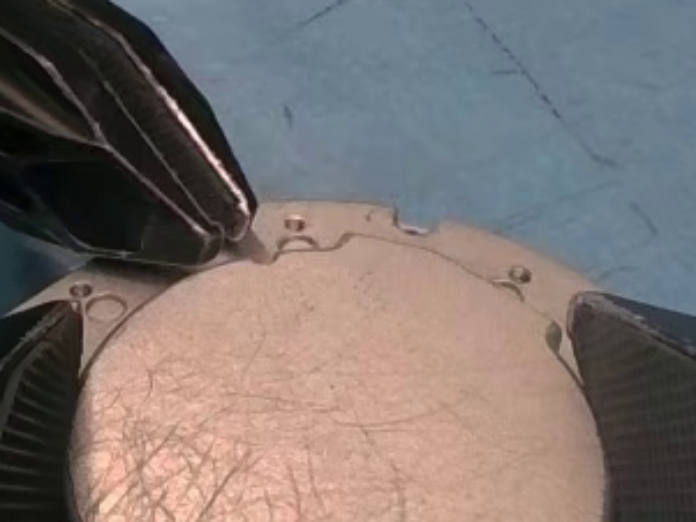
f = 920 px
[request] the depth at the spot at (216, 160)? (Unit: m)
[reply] 0.118 m.
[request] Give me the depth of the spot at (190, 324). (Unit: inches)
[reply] 4.1 in.
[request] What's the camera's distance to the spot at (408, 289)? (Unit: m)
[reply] 0.110 m.
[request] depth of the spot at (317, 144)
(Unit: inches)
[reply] 8.0 in.
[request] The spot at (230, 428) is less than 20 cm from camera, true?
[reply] Yes.
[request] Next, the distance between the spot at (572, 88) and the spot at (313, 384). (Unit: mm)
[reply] 142 mm.
